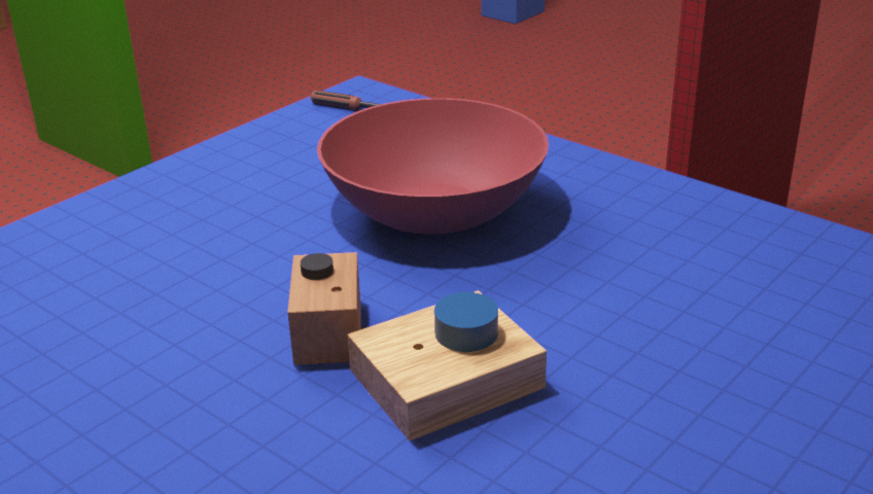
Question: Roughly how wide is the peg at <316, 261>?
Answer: 2 cm

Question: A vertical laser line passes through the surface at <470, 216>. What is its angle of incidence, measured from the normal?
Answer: 56 degrees

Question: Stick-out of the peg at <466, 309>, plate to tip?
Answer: 2 cm

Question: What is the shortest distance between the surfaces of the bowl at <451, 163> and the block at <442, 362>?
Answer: 9 cm

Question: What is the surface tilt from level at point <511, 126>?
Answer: 69 degrees

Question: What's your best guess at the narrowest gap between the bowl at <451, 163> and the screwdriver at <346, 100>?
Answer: 10 cm

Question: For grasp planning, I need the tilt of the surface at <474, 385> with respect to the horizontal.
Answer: 90 degrees

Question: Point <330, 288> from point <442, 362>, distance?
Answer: 10 cm

